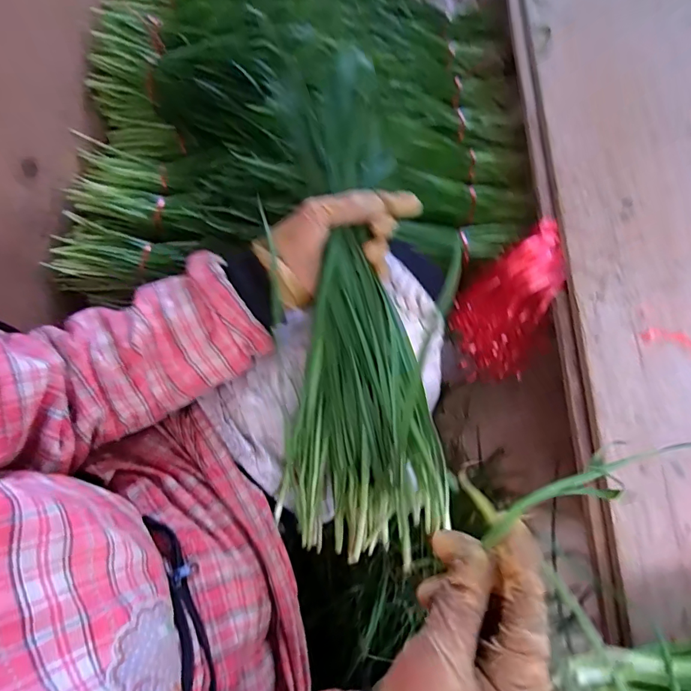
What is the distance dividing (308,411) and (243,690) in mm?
210

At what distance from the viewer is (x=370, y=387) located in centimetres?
35.2

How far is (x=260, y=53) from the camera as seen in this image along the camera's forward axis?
67.6 cm

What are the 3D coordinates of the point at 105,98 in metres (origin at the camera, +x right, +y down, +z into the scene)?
(-0.387, -0.395, 0.715)

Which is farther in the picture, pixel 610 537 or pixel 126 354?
pixel 610 537

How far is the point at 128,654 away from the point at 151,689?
21mm

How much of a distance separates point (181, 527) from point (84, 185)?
56.7 cm

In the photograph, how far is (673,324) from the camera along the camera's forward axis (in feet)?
1.466

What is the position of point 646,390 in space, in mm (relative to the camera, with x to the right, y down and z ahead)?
(294, 45, 413)

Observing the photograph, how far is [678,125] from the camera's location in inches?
21.99

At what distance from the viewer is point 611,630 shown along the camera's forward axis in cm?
34.4

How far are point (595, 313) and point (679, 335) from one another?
87mm

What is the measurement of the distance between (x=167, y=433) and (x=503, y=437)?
2.113 ft

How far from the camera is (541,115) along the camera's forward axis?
1.815ft

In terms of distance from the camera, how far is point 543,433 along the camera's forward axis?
0.829 metres

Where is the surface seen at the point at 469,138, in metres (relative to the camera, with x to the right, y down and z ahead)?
(0.215, -0.353, 0.758)

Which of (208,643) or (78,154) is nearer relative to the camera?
(208,643)

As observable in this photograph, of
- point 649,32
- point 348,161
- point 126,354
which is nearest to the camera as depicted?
point 126,354

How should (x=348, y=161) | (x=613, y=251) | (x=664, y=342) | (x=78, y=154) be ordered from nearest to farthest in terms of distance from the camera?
(x=348, y=161), (x=664, y=342), (x=613, y=251), (x=78, y=154)

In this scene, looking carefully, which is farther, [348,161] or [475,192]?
[475,192]

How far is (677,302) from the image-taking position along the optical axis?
459 mm

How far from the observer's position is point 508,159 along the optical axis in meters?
0.738

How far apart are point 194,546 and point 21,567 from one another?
0.450 ft
